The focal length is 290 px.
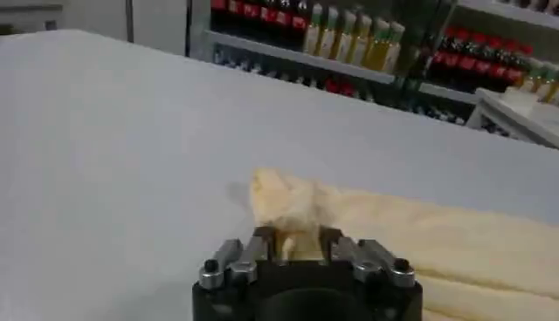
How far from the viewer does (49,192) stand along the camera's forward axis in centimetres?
22.5

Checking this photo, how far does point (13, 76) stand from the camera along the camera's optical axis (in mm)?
374

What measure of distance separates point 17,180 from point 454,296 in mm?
354

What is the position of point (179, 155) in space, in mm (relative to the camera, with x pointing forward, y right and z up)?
(307, -107, 9)

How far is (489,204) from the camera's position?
363mm

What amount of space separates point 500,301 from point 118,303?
0.272 metres

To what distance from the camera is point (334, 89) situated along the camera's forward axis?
1366 mm

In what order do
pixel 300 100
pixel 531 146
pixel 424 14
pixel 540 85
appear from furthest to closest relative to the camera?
1. pixel 540 85
2. pixel 424 14
3. pixel 531 146
4. pixel 300 100

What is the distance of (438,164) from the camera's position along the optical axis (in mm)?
431

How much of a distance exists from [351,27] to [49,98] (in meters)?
1.182

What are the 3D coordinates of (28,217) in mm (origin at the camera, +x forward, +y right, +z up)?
(202, -178, -38)

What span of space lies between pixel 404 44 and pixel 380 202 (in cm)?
118.8

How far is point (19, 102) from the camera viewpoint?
32.5 centimetres

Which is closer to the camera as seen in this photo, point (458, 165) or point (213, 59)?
point (458, 165)

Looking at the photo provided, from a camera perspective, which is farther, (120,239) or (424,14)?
(424,14)

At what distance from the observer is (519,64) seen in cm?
124.5

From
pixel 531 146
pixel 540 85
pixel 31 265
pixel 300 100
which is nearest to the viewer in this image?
pixel 31 265

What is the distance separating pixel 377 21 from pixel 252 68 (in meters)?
0.602

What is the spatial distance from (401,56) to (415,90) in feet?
0.551

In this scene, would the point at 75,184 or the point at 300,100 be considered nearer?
the point at 75,184

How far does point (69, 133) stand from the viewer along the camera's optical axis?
296 mm

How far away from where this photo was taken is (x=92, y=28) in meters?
1.902

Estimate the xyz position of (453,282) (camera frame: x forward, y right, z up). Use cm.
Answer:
(23.5, 14.2, -9.7)
